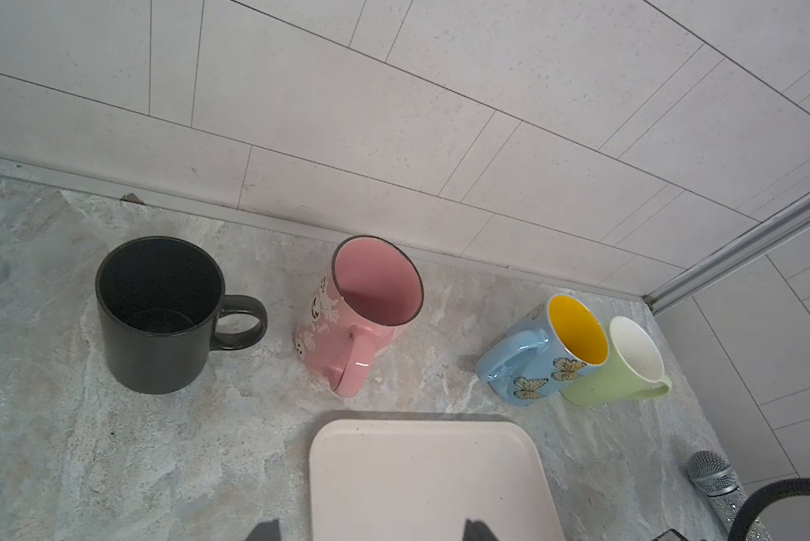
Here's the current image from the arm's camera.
Should I advise someone starting from the black mug at 166,302 to search to the right in the image for the pink mug at 368,278?
yes
A mislabeled point sits on the black mug at 166,302 although it was supposed to mark the pink mug at 368,278. Is the mistake an offset to the right or left?
left
